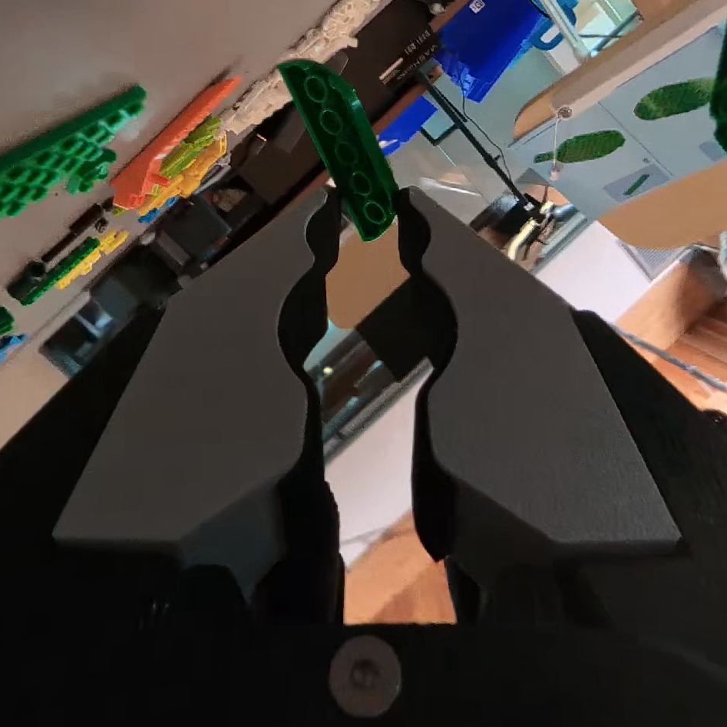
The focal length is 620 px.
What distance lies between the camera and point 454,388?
0.084 m

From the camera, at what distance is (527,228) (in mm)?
1762

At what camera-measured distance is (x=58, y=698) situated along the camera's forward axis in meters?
0.055

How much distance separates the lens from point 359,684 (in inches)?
2.30

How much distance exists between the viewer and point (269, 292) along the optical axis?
9.9 cm

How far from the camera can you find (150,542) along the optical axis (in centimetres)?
6.9

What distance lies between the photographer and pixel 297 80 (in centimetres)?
13.3

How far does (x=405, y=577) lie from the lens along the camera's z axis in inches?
186.13

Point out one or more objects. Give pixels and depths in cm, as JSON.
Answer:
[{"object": "slim curved green plate", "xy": [341, 148], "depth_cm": 13.7}, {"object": "long green plate", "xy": [34, 164], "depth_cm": 13.8}]
